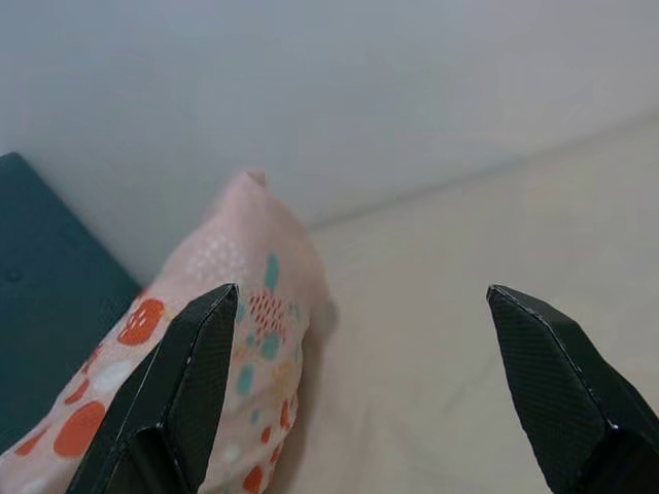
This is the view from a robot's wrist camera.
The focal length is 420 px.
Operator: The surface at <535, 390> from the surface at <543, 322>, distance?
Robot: 0.015 metres
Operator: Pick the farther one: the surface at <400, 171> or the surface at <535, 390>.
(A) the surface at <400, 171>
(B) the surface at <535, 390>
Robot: A
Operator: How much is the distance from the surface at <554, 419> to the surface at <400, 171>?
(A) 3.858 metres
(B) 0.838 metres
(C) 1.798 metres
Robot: B
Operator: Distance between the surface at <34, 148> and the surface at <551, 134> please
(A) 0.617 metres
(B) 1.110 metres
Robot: B
